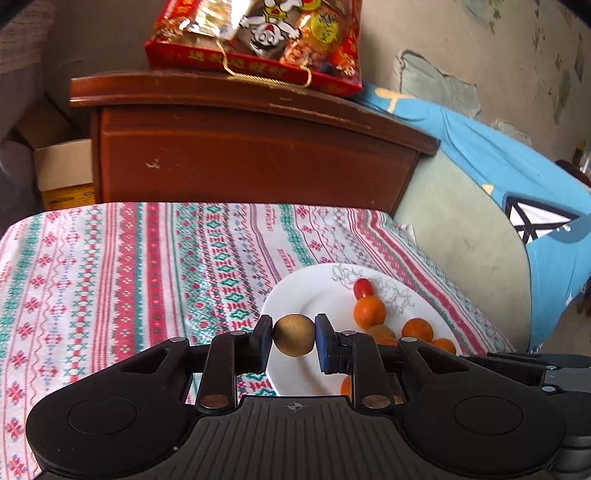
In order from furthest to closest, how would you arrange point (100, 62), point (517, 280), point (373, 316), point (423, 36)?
point (423, 36), point (100, 62), point (517, 280), point (373, 316)

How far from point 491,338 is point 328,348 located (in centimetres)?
28.4

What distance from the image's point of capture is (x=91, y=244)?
225 millimetres

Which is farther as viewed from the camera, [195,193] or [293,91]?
[195,193]

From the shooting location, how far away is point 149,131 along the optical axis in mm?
229

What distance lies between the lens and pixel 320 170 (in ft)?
1.121

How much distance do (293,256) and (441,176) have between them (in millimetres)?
273

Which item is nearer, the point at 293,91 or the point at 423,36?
the point at 293,91

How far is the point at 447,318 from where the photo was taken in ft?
0.945

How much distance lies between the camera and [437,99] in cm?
54.8

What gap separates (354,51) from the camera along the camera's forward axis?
1.321 ft

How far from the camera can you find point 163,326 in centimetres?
19.1

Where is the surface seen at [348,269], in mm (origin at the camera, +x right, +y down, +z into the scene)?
(56, 15, 295)

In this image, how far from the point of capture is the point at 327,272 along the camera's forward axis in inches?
11.09

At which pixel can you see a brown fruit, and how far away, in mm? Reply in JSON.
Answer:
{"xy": [294, 340], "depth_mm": 140}

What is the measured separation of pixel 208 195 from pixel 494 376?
0.310 meters

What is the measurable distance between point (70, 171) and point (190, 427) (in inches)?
17.16

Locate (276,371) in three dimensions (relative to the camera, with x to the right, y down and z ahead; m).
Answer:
(-0.014, 0.080, 0.177)
